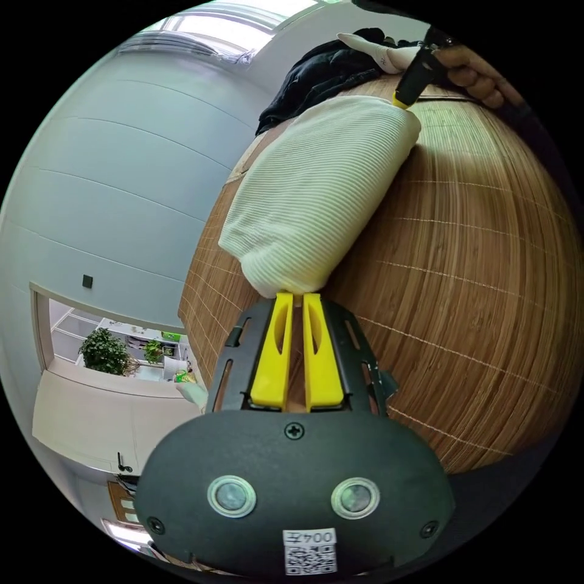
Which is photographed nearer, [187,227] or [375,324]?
[375,324]

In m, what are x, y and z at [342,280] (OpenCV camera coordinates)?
(0.089, -0.033, 0.321)

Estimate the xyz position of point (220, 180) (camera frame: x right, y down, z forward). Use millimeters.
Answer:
(-1018, -1582, 1866)

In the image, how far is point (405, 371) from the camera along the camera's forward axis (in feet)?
0.702

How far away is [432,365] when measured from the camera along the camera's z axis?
18.9 centimetres

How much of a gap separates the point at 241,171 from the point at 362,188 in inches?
49.79

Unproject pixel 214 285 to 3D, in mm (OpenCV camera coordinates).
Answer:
(-415, -66, 817)

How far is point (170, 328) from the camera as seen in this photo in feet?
6.704

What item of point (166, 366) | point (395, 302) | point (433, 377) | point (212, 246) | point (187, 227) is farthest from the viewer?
point (166, 366)

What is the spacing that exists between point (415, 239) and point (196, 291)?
119.7 centimetres

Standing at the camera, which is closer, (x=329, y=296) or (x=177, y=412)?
(x=329, y=296)

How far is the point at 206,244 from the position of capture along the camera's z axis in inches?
44.01

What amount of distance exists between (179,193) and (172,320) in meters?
1.694

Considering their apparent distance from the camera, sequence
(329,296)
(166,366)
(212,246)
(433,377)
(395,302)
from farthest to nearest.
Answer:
1. (166,366)
2. (212,246)
3. (329,296)
4. (395,302)
5. (433,377)

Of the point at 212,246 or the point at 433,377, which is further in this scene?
the point at 212,246

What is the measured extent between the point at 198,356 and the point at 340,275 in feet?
2.761

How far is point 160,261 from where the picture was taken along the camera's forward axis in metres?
1.757

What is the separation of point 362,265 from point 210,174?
2.492 meters

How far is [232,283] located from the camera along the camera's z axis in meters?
0.665

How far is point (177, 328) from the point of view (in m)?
2.073

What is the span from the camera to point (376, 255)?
284 millimetres

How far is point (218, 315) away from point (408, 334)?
2.299ft

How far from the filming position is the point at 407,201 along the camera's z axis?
0.252 m
